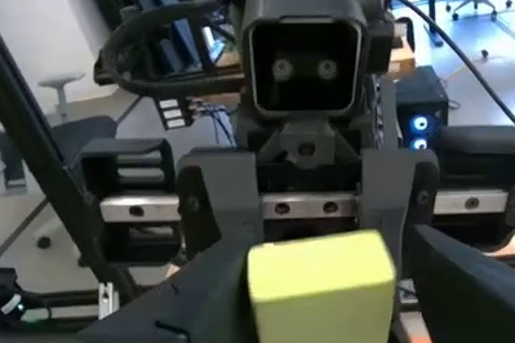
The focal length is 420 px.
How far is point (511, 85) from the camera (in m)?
3.031
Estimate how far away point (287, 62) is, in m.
0.161
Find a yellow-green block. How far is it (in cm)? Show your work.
Location: (320, 279)
Opposite edges: (257, 321), (389, 321)
Size in pixels = 389 - 257 = 132 px
Actual size: about 2.9 cm
Distance from the camera = focal length * actual size / size in pixels = 420 * 2.9 / 132 = 9.2 cm
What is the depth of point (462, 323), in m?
0.083
